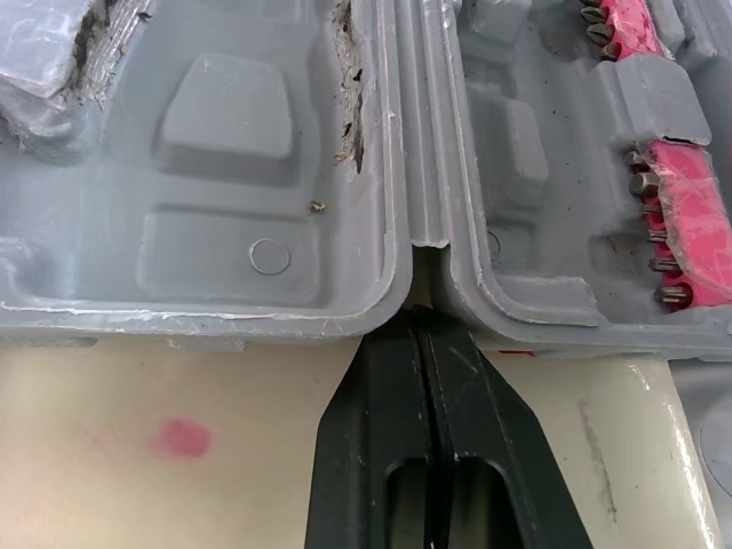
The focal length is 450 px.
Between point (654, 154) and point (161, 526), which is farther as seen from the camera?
point (654, 154)

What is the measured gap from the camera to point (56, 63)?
8.3 cm

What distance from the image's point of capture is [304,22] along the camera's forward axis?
0.108 meters

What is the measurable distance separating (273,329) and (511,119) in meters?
0.081

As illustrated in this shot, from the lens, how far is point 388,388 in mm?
68

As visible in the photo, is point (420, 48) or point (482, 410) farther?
point (420, 48)

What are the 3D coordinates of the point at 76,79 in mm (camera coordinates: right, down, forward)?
(-58, -39, 87)

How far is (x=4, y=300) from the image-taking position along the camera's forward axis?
6.9 centimetres

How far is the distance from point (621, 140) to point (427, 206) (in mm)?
72

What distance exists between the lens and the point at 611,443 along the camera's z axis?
0.351 feet

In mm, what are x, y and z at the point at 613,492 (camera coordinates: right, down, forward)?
(57, 50, 104)

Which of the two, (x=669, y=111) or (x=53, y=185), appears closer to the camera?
(x=53, y=185)

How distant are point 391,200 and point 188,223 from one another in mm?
40

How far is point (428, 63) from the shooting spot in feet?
0.315

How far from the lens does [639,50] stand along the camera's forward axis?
5.03 inches

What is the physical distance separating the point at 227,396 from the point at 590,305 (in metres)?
0.071

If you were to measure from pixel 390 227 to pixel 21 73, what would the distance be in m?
0.072

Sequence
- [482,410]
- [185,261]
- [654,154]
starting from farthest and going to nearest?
[654,154] → [185,261] → [482,410]

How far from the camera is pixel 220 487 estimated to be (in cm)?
8.3

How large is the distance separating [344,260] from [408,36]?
0.052 m

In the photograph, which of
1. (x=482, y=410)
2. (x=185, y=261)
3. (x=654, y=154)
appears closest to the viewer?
(x=482, y=410)

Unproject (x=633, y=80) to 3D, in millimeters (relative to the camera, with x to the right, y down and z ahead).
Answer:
(72, -54, 122)

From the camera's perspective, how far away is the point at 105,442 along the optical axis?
8.0cm
